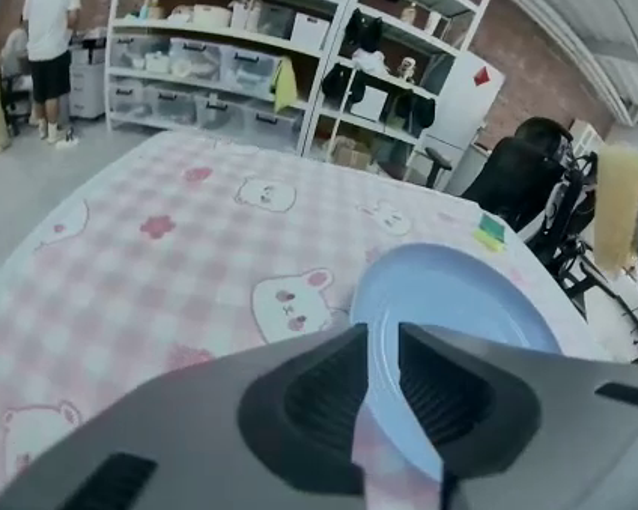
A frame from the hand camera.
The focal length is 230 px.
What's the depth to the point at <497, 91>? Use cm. 125.6
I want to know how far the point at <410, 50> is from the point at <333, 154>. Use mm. 1307
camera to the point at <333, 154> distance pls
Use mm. 1900
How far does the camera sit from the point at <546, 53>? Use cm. 113.6
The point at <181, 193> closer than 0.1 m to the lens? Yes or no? no
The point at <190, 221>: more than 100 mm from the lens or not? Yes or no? yes
